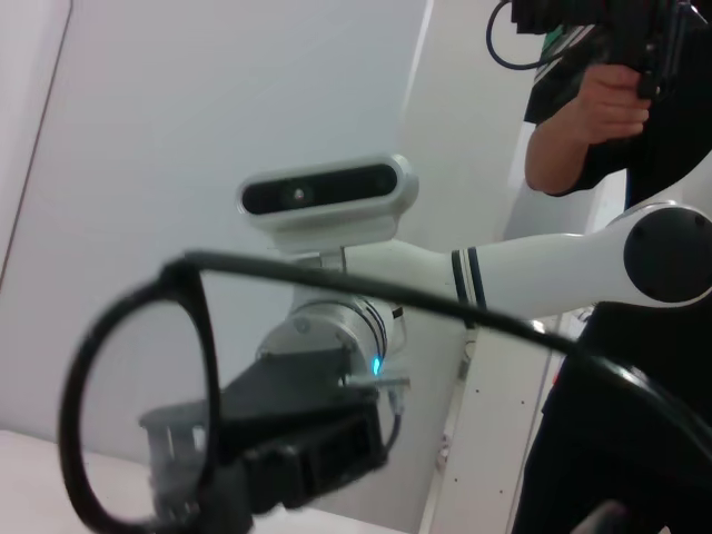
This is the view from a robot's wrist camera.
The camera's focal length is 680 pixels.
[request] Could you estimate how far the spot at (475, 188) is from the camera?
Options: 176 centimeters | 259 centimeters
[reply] 176 centimeters
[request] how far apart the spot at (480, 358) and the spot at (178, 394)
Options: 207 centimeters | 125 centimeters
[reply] 125 centimeters
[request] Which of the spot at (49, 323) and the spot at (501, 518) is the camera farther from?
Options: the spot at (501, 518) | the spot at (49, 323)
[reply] the spot at (501, 518)
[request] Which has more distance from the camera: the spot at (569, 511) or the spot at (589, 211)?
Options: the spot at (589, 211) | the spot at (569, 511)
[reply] the spot at (589, 211)
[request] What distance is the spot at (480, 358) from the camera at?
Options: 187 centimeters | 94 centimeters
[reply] 187 centimeters
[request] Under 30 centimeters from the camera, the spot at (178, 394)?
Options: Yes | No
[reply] No
